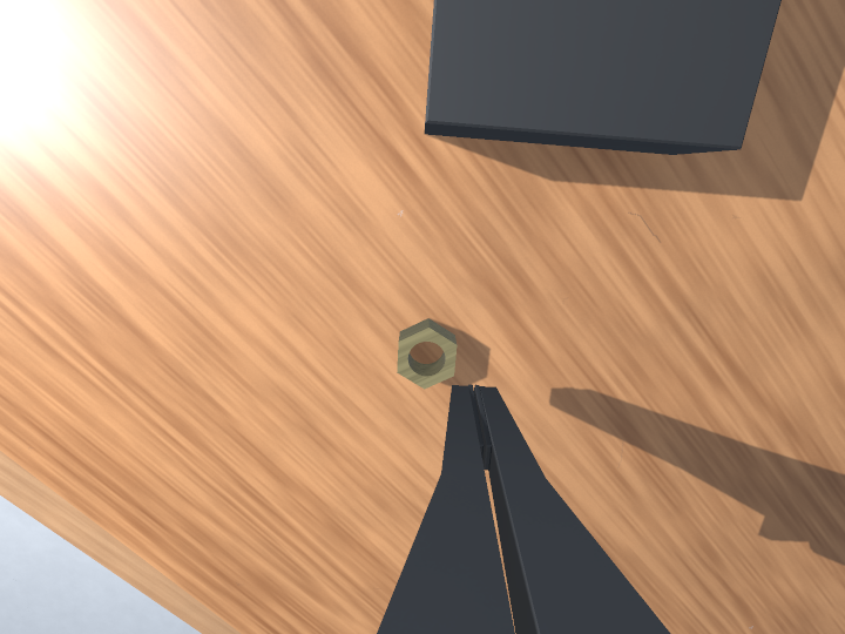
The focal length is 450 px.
Lateral offset, tool tip to the nut (mm)? Return JSON. Positive means right.
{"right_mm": -16}
What distance along the pointing axis separates the jaws from the nut (mm)? Return JSON.
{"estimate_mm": 31}
For the next grasp on point (768,182), shift left or shift right? Return JSON.
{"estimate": "right"}
So is point (74,13) left of the fingers, or right of them? Return JSON.
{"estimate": "left"}
does the gripper need to shift right to line up with point (396,96)
Return JSON.
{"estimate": false}
What vertical offset, in the gripper frame, lies between point (74,13) and the gripper's approach axis (mm)? Return JSON. Use signs: + is up.
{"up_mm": 139}
Point the gripper at point (396,96): going by the camera picture, up or down? Return JSON.
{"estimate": "up"}
Need the vertical delta between the gripper's pointing axis and point (768,182) in gripper coordinates. Use mm. Return JSON. Use signs: + is up.
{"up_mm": 78}
